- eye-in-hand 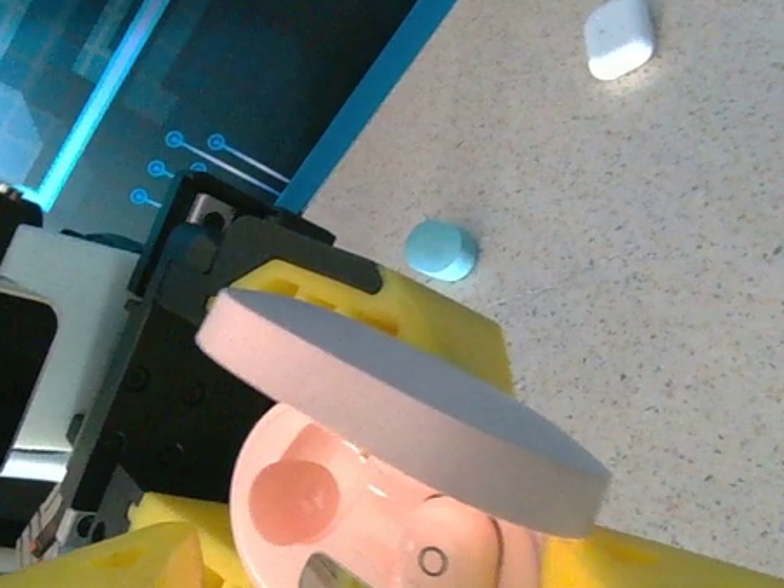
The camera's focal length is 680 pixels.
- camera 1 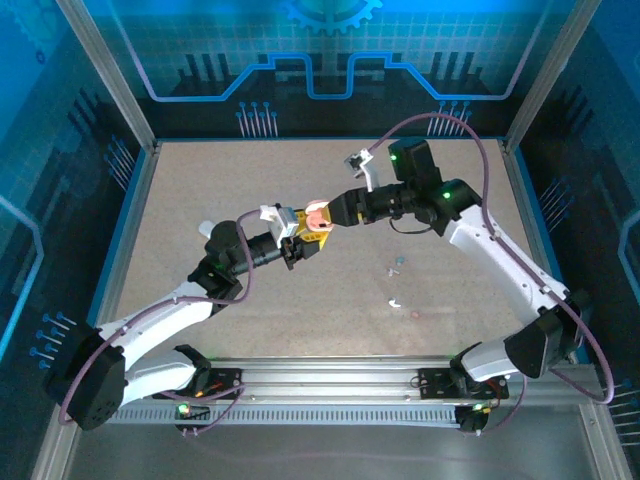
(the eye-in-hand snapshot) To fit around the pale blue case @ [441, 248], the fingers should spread 59 millimetres.
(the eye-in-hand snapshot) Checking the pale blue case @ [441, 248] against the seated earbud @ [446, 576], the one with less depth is the seated earbud.
